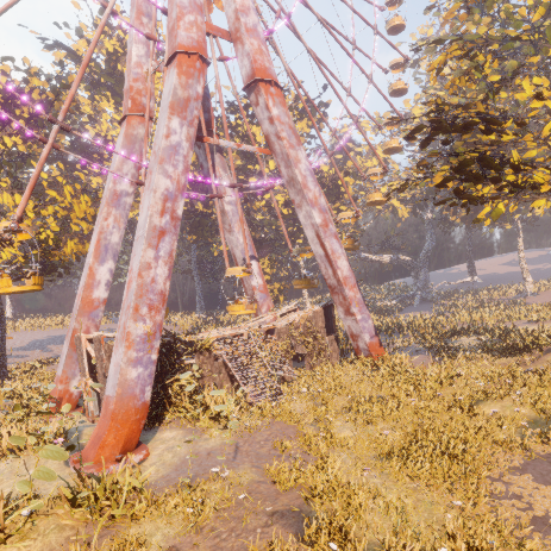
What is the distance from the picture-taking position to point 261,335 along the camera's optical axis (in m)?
19.4

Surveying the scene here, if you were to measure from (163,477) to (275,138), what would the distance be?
53.7ft

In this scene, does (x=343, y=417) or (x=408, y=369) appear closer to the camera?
(x=343, y=417)

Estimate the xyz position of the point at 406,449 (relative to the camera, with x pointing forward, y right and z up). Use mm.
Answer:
(11441, 4022, -5401)

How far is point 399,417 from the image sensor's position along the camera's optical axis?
13138 mm

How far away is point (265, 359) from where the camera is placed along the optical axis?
57.6 feet

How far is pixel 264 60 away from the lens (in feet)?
65.5

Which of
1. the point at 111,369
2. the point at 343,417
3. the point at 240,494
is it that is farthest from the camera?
the point at 343,417

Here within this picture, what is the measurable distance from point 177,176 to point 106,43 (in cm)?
4043

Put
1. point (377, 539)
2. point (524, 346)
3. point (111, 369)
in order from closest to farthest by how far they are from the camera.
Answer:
point (377, 539), point (111, 369), point (524, 346)

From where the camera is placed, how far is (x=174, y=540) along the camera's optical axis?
706 centimetres

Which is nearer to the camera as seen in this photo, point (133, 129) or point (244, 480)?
point (244, 480)

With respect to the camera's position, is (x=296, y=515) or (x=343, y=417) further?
(x=343, y=417)

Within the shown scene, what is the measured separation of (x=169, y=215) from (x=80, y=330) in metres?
7.29

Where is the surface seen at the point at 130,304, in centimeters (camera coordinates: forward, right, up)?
(1326, -518, -106)

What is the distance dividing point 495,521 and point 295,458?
5042 mm

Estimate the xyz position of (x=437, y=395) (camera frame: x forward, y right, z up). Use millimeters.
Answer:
(15422, 6578, -4973)

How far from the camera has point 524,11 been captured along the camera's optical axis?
15932 millimetres

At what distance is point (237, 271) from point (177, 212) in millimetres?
6579

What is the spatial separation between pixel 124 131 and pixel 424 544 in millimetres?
21955

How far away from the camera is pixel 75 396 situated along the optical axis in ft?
60.2

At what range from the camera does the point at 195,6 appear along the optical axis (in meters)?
17.8

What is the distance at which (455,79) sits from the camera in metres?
19.9
